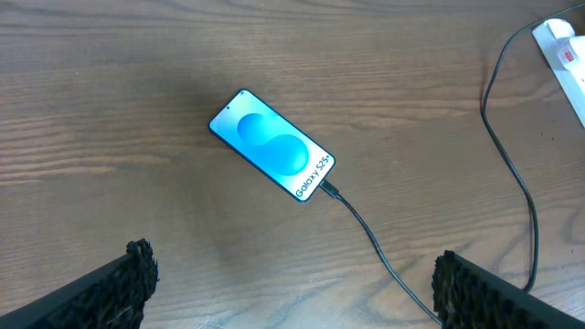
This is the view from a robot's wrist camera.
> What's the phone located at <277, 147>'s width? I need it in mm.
About 72 millimetres.
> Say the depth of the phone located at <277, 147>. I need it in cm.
About 37.6 centimetres.
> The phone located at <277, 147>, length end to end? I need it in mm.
About 155 millimetres.
